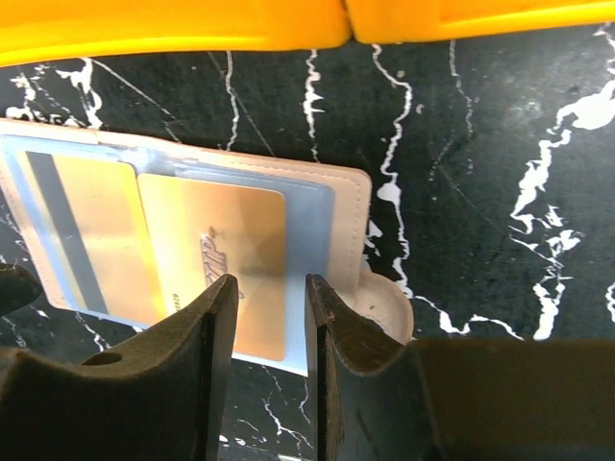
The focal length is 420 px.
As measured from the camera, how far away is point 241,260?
0.532 ft

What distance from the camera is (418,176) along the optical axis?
12.9 centimetres

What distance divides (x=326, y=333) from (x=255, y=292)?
82 millimetres

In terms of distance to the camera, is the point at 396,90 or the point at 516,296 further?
the point at 516,296

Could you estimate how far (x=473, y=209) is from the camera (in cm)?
13.0

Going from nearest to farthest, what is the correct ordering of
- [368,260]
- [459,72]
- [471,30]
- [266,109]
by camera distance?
1. [471,30]
2. [459,72]
3. [266,109]
4. [368,260]

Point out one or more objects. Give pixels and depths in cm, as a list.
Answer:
- lettered card [218,246]: 16.2 cm

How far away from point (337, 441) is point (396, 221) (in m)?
0.082

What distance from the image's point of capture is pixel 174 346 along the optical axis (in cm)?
8.1

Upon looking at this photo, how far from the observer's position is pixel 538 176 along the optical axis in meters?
0.119

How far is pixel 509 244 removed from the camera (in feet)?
0.435

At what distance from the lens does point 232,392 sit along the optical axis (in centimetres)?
22.5

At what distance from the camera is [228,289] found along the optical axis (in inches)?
5.46

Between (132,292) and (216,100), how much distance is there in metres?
0.107

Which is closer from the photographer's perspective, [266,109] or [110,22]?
[110,22]

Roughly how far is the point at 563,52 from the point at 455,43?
2.5 centimetres

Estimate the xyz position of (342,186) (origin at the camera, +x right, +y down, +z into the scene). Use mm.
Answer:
(11, -14, 135)

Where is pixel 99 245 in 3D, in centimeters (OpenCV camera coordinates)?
(-9.3, 0.7, 18.2)
